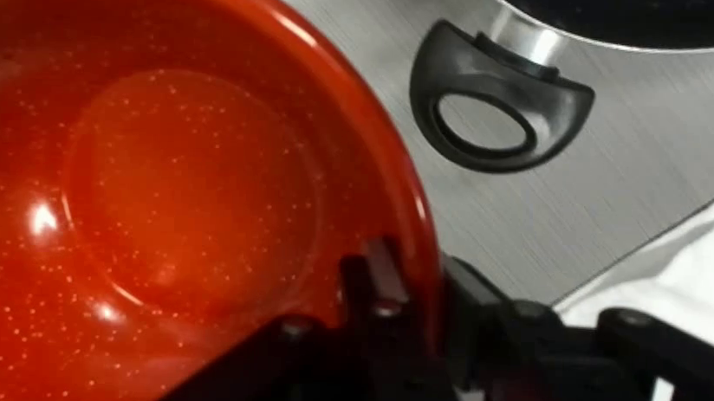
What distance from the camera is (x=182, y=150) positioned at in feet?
0.652

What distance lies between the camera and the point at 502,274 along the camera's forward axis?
1.497 ft

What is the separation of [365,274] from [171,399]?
6.6 cm

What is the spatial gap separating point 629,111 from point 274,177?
0.272m

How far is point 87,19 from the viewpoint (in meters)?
0.162

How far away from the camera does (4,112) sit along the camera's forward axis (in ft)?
0.598

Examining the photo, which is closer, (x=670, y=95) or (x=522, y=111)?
(x=522, y=111)

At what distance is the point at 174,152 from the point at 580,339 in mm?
131

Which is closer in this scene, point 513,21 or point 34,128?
point 34,128

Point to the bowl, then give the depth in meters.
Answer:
(138, 159), 0.202 meters

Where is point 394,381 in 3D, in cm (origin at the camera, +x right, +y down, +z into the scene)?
(0.6, 2.8, 9.9)

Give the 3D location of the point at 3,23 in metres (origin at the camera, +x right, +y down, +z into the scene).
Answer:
(-0.091, -0.046, 0.156)

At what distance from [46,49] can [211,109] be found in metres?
0.050

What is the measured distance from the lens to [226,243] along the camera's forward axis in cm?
20.9

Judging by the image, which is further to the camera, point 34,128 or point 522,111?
point 522,111

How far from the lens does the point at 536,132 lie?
11.88 inches

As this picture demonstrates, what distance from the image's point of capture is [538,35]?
29.3 centimetres

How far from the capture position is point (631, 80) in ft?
1.265
